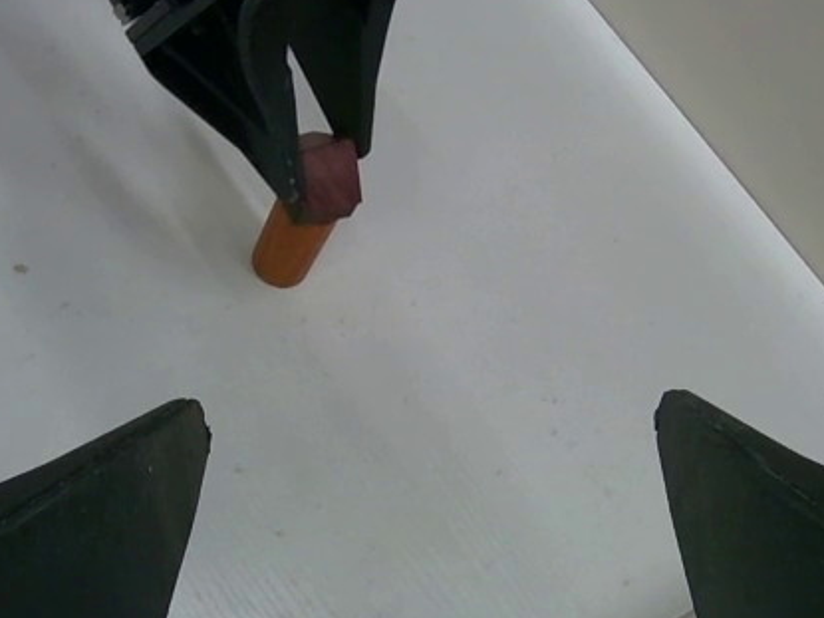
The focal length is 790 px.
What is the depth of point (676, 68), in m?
0.619
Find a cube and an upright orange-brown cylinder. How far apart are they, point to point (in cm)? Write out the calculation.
Cube: at (328, 179), depth ≈ 33.2 cm
Upright orange-brown cylinder: at (292, 245), depth ≈ 36.5 cm
Difference across the image ≈ 3.3 cm
Depth difference = 36.5 - 33.2 = 3.3 cm
Distance = √(difference across the image² + depth difference²) = √(3.3² + 3.3²) = 4.7 cm
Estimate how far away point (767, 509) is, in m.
0.097
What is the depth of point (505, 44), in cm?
56.6
